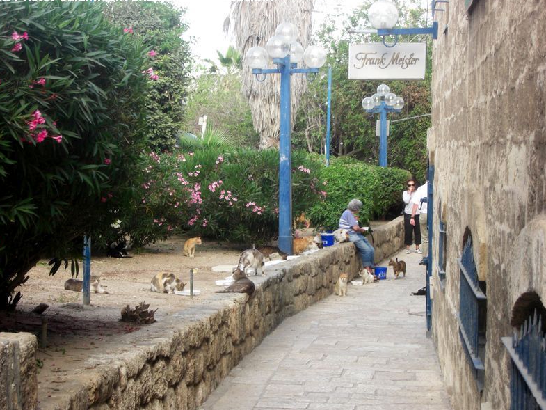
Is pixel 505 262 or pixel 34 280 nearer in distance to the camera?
pixel 505 262

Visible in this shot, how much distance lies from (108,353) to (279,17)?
673 inches

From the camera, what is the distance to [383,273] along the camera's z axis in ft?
54.8

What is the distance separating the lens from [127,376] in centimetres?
507

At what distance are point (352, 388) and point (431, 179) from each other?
3.75 meters

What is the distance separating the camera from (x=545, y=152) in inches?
111

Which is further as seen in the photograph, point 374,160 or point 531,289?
point 374,160

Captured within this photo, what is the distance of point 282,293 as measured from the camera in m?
10.9

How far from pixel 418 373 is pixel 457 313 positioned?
2.12 metres

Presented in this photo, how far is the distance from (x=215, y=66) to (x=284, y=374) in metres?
49.1

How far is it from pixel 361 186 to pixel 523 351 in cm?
1624

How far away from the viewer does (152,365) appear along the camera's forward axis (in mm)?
5583

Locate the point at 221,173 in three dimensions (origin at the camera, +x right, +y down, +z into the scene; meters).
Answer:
(-1.06, -0.64, 16.67)

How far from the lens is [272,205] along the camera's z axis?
16.6m

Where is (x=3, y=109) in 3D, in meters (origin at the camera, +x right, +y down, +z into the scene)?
(-1.64, -0.58, 4.93)

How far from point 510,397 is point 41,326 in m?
4.05

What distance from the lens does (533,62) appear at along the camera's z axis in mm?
3071

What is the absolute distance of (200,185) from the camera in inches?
645

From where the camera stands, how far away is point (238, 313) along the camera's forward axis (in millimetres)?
8171

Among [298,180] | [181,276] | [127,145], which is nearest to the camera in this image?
[127,145]

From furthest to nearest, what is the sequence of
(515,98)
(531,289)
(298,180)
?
(298,180), (515,98), (531,289)

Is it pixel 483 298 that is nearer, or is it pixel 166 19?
pixel 483 298

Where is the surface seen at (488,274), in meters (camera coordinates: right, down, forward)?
(1.18, 0.38, 4.43)
